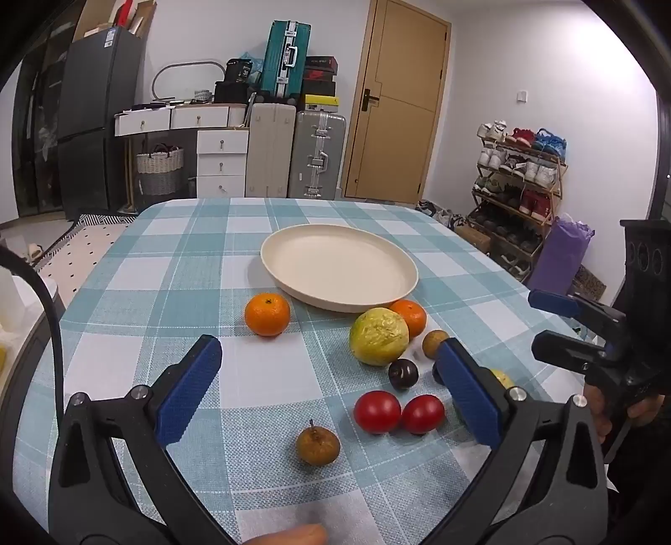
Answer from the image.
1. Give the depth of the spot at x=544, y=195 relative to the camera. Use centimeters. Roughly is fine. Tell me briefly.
The spot at x=544, y=195 is at a depth of 139 cm.
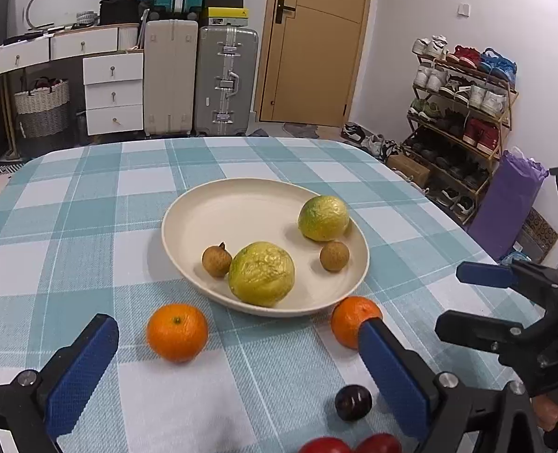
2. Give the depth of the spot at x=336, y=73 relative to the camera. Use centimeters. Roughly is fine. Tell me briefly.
The spot at x=336, y=73 is at a depth of 254 cm.
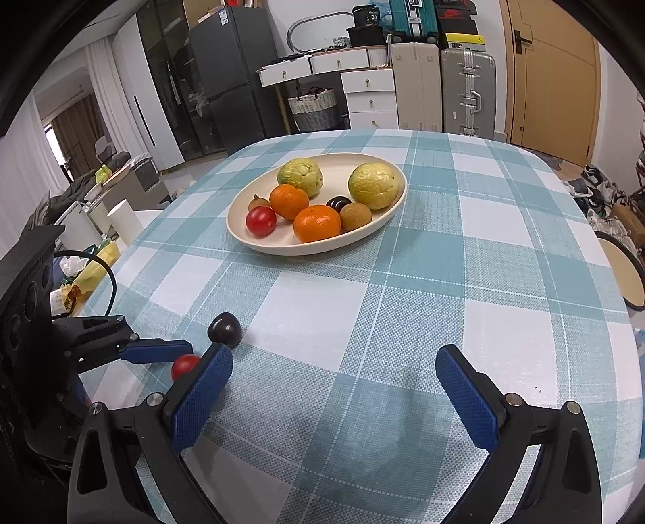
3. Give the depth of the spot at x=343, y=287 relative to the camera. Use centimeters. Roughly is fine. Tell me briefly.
The spot at x=343, y=287 is at a depth of 20 cm.
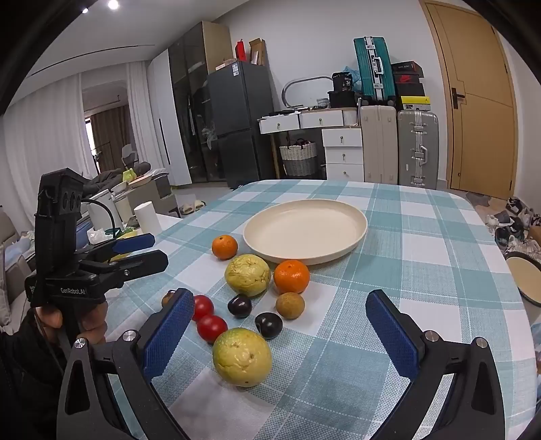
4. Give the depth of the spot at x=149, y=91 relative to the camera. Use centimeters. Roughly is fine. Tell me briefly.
The spot at x=149, y=91 is at a depth of 254 cm.
